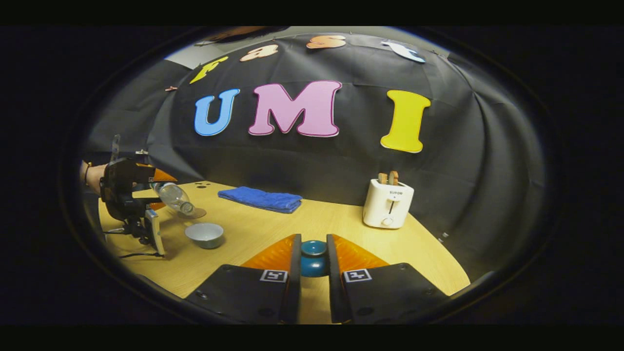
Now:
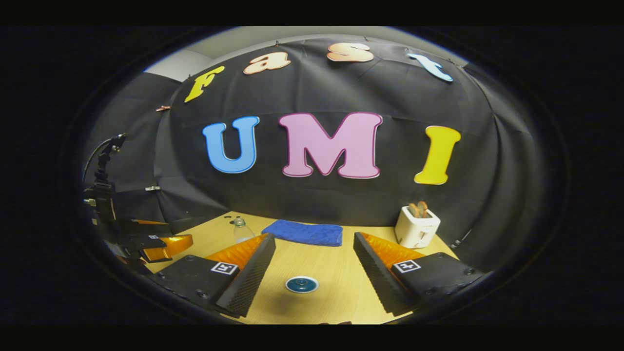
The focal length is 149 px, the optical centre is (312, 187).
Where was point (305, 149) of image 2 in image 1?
[269, 110]
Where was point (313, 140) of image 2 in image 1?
[278, 103]
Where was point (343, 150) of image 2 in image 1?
[302, 109]
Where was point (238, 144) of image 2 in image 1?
[218, 111]
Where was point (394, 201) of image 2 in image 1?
[361, 170]
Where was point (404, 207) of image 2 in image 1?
[374, 180]
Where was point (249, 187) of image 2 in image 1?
[219, 149]
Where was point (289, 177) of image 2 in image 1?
[253, 136]
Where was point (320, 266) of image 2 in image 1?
[252, 227]
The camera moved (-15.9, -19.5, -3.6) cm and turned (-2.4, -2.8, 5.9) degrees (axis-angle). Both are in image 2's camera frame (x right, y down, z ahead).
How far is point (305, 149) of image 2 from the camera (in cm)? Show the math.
In image 1: (269, 110)
Lens distortion: too large to triangulate
Estimated depth ≈ 53.1 cm
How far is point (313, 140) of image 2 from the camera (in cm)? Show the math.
In image 1: (278, 103)
Lens distortion: too large to triangulate
Estimated depth ≈ 51.1 cm
